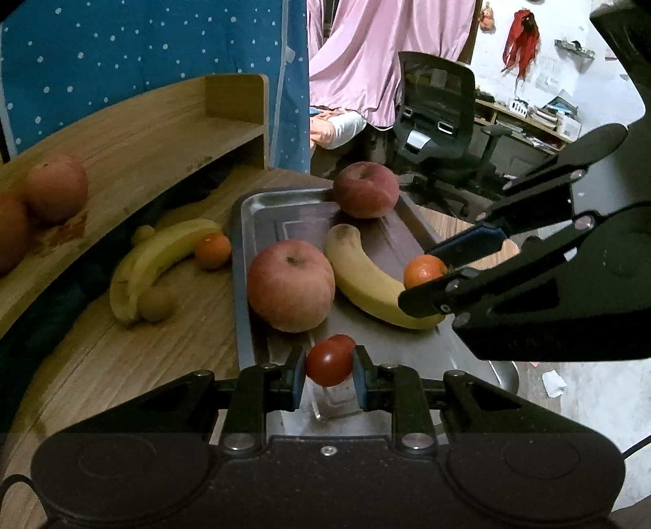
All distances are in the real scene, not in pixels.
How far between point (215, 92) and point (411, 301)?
0.390 metres

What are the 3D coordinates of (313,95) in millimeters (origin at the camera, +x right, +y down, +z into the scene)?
(-110, -1323, 1886)

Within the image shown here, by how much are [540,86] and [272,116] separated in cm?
216.3

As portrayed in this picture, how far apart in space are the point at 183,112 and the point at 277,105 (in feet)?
0.608

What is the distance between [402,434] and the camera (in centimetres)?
6.2

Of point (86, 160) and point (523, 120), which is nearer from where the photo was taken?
point (86, 160)

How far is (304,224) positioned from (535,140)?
6.390 ft

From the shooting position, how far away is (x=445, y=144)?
1223 millimetres

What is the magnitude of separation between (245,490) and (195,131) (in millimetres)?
397

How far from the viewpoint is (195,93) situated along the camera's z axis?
1.102 ft

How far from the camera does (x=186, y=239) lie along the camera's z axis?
25.4 cm

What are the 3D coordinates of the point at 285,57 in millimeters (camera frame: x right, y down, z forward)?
(-72, -367, 400)

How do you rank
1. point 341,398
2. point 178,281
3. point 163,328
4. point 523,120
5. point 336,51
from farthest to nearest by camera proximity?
point 336,51
point 523,120
point 178,281
point 163,328
point 341,398

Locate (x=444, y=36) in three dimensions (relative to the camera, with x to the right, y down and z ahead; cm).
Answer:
(80.4, -168.4, 148.3)

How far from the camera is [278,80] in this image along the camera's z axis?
1.390 feet

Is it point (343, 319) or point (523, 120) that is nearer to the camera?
point (343, 319)

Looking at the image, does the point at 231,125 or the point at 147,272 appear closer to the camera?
the point at 147,272

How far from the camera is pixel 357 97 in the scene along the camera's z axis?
71.21 inches

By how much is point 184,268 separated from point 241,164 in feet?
0.711

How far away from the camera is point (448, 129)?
117.3 cm

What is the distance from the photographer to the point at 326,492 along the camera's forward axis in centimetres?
4.6

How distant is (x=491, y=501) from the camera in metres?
0.038

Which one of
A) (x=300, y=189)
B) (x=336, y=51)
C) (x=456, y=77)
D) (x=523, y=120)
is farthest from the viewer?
(x=336, y=51)
